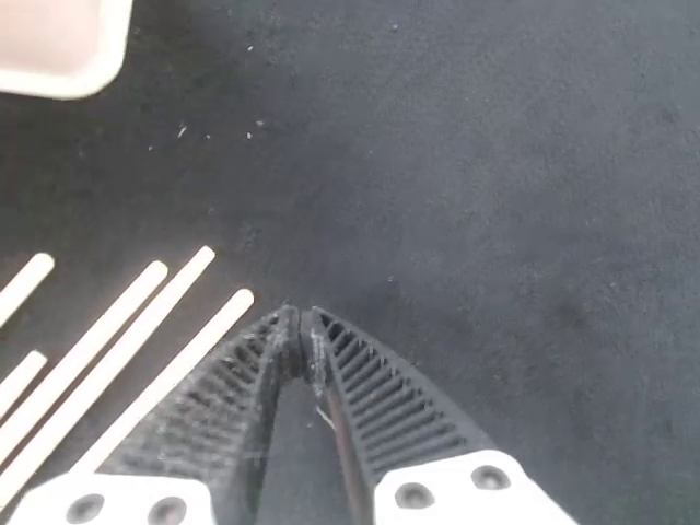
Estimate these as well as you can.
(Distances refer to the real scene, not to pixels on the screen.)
How far is point (361, 326) away from point (627, 100)?
Answer:
It comes to 14.1 cm.
Is point (627, 100) nearer to the camera than point (303, 296), or the other way round?
Answer:
Should be point (303, 296).
Quick one: depth of point (401, 243)?
Answer:
Somewhere near 16.8 cm.
So how far away from us is point (253, 220) in this picture?
Answer:
About 16.1 cm.
What's the distance between point (420, 128) and point (253, 220)?
Answer:
~6.9 cm
depth of point (361, 326)
Answer:
I'd estimate 15.9 cm.
